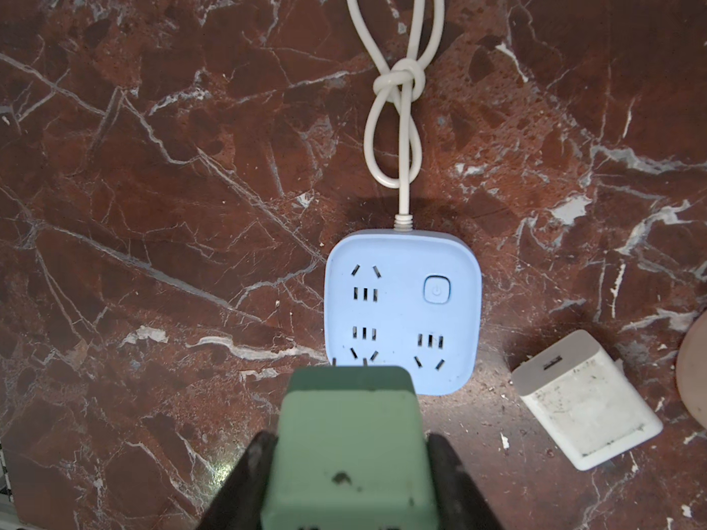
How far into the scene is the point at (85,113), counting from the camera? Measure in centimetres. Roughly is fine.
27

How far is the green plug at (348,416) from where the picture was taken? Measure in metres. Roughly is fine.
0.09

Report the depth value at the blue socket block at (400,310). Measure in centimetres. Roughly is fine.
22

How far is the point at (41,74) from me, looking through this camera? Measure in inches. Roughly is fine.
11

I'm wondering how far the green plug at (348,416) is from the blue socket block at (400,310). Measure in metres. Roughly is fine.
0.13

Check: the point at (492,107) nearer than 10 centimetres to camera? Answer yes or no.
No

